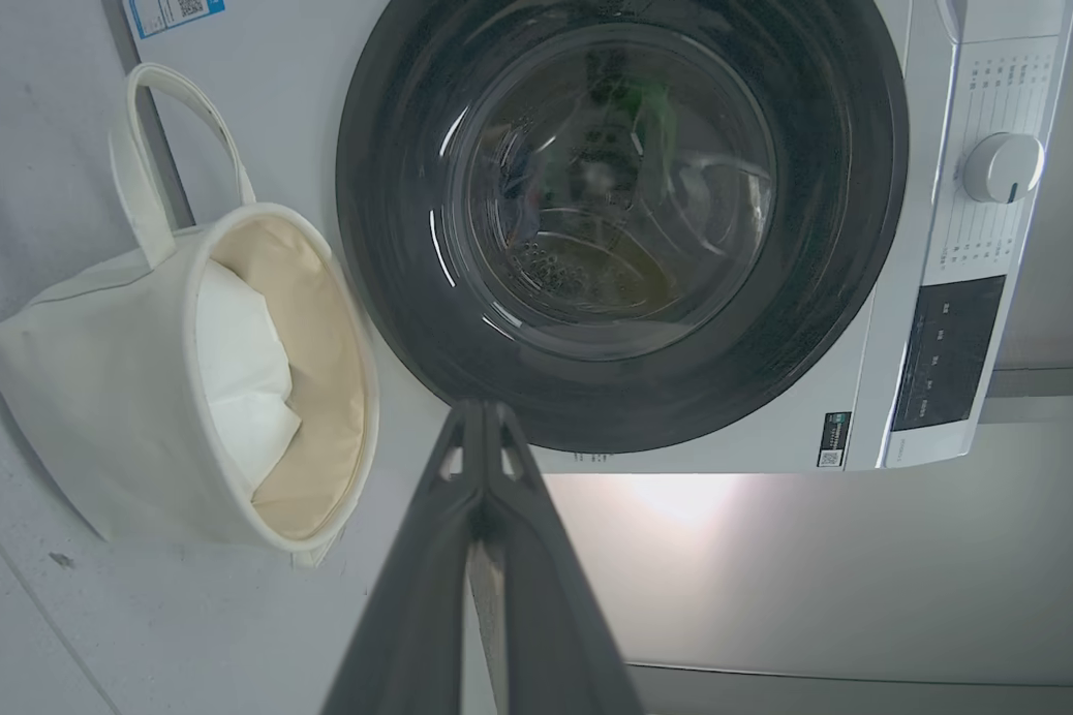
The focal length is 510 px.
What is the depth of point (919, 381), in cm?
47.4
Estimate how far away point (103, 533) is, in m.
0.45
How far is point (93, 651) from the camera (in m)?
0.48
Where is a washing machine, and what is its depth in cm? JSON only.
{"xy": [667, 205], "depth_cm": 47.5}
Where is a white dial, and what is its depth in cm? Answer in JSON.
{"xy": [1007, 158], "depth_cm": 37.8}
